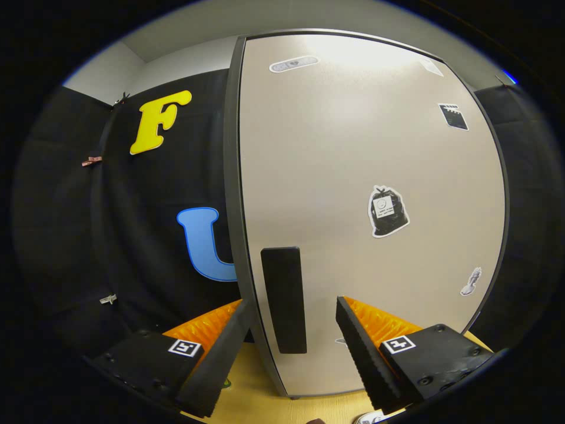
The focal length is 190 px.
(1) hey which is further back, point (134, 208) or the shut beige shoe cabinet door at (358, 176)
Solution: Point (134, 208)
